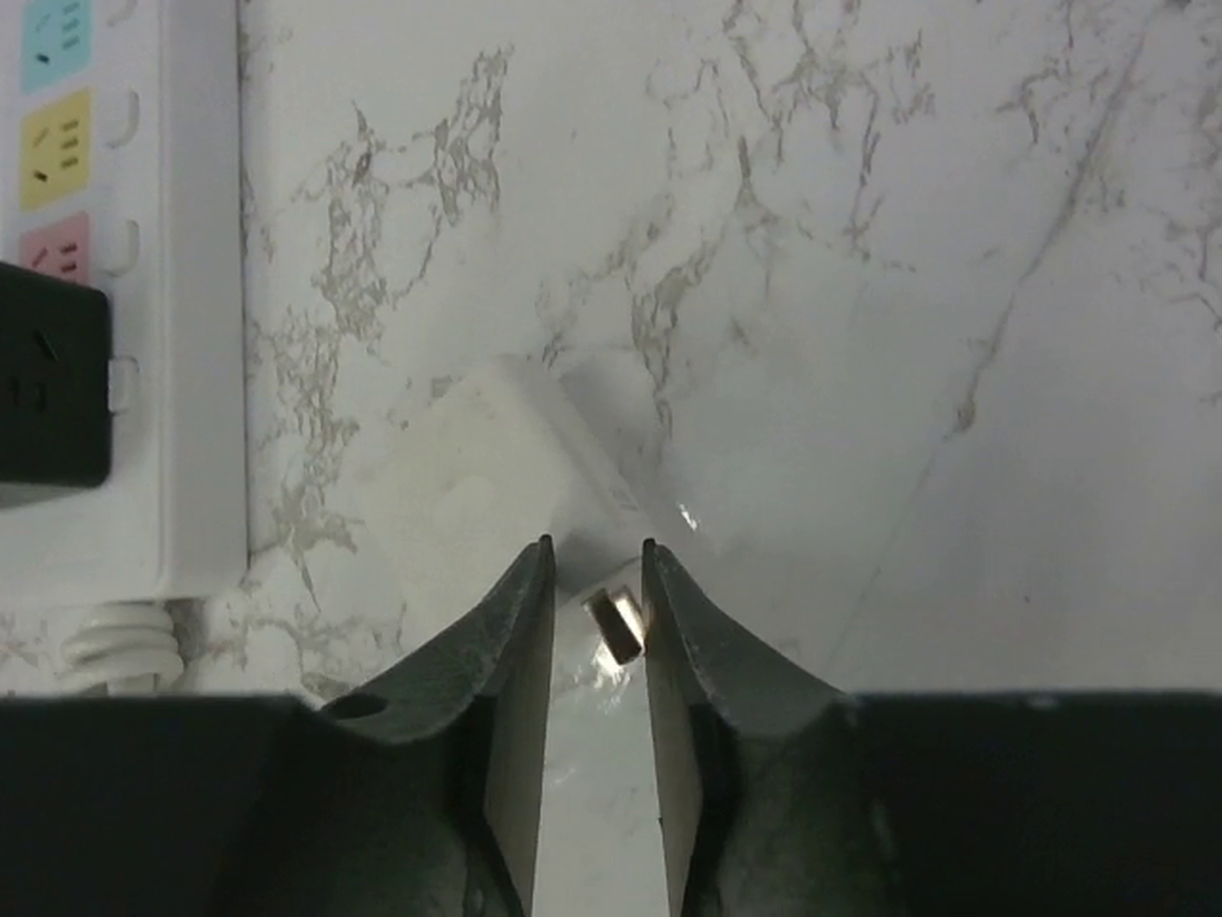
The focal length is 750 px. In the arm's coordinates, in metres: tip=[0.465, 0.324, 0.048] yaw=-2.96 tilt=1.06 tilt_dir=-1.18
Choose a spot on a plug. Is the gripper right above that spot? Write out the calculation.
Plug: pixel (52, 319)
Where the gripper would land: (605, 564)
Gap right in the image ≈ -0.153 m
Gap up in the image ≈ 0.067 m
Image right, in the arm's axes = (cos(yaw), sin(yaw)) = (cos(-2.96), sin(-2.96)) = (-0.984, -0.181)
Image up, in the arm's axes = (-sin(yaw), cos(yaw)) = (0.181, -0.984)
Move = gap right × image right + gap up × image up = -0.153 × (-0.984, -0.181) + 0.067 × (0.181, -0.984) = (0.163, -0.038) m
New position = tip + move = (0.465, 0.324) + (0.163, -0.038) = (0.628, 0.286) m
Distance to move = √(0.163² + (-0.038)²) = 0.167 m
Lined up (within 0.02 m)? 0.167 ≥ 0.02, so no
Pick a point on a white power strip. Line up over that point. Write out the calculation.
White power strip: pixel (121, 201)
Where the gripper would land: (605, 564)
Gap right in the image ≈ -0.154 m
Gap up in the image ≈ 0.110 m
Image right, in the arm's axes = (cos(yaw), sin(yaw)) = (cos(-2.96), sin(-2.96)) = (-0.984, -0.181)
Image up, in the arm's axes = (-sin(yaw), cos(yaw)) = (0.181, -0.984)
Move = gap right × image right + gap up × image up = -0.154 × (-0.984, -0.181) + 0.110 × (0.181, -0.984) = (0.171, -0.080) m
New position = tip + move = (0.465, 0.324) + (0.171, -0.080) = (0.636, 0.244) m
Distance to move = √(0.171² + (-0.080)²) = 0.189 m
Lined up to begin with (within 0.02 m)? 0.189 ≥ 0.02, so no
